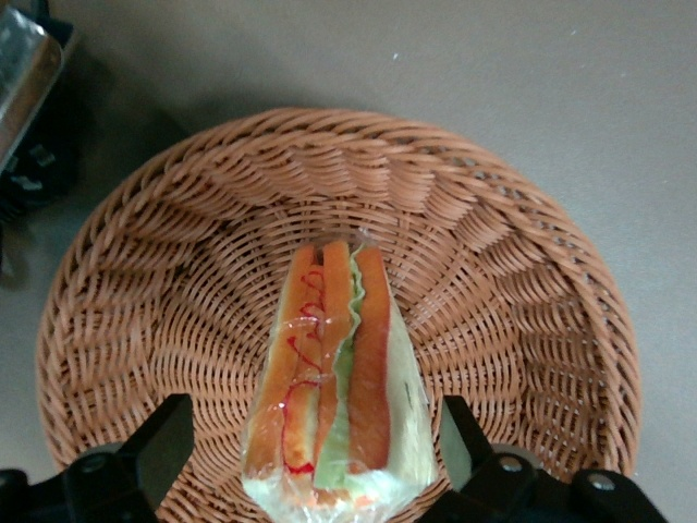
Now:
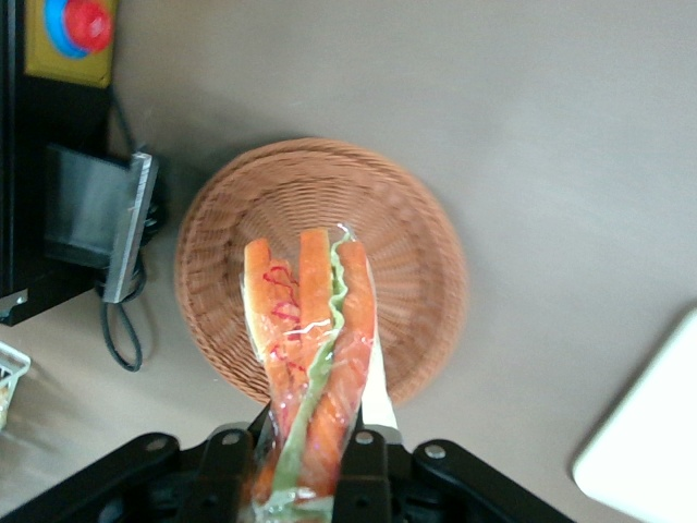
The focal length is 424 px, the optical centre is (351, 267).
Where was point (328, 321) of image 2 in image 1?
moved
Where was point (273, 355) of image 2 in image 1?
moved
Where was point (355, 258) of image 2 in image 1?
moved
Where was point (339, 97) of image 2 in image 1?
[479, 75]
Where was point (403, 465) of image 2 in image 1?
on the gripper
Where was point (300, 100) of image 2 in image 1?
[405, 55]
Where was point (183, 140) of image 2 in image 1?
[154, 49]
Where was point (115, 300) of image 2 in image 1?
out of view
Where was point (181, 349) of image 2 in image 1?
[28, 419]
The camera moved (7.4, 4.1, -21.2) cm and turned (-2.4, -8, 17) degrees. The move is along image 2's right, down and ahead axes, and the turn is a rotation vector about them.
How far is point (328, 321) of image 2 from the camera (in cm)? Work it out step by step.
Match in image 1: it moved, so can't triangulate
Depth by eye ≈ 14.2 cm
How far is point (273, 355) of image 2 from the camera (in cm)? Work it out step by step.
Match in image 1: it moved, so can't triangulate
Depth by eye ≈ 13.9 cm
